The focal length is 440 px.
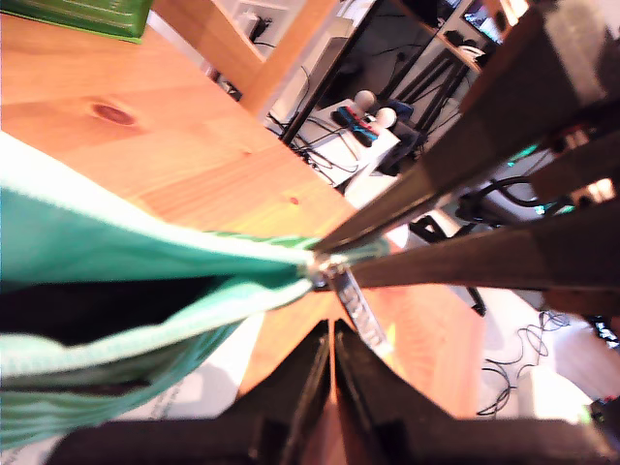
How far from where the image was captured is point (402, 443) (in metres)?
0.057

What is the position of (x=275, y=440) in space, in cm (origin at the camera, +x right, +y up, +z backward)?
(-0.6, -2.9, -6.3)

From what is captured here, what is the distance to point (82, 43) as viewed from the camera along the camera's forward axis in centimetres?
36.3

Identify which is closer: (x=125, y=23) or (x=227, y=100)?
(x=125, y=23)

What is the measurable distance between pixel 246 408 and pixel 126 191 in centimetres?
22.7

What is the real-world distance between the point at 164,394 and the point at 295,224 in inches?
7.40

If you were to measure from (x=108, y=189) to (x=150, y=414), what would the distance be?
0.141m

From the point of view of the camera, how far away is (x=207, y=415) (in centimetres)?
20.4

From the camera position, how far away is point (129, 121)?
12.80 inches

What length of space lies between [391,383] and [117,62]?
0.381 metres

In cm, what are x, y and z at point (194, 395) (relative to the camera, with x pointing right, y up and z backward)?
(-5.8, -7.4, -20.7)

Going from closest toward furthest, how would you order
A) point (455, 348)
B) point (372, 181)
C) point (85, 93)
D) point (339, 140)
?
1. point (85, 93)
2. point (455, 348)
3. point (339, 140)
4. point (372, 181)

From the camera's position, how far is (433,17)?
2.584 meters

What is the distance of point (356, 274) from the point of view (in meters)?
0.115

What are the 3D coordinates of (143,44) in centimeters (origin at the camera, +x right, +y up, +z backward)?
(-16.6, 18.6, -42.4)

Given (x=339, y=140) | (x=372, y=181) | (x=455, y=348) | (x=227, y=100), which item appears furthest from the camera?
(x=372, y=181)

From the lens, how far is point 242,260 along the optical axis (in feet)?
0.329

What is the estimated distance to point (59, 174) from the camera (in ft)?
0.785

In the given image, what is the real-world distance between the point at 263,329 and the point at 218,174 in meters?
0.141

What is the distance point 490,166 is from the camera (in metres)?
0.112

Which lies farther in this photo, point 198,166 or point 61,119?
point 198,166

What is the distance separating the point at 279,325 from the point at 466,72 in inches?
113.63

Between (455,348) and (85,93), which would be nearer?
(85,93)
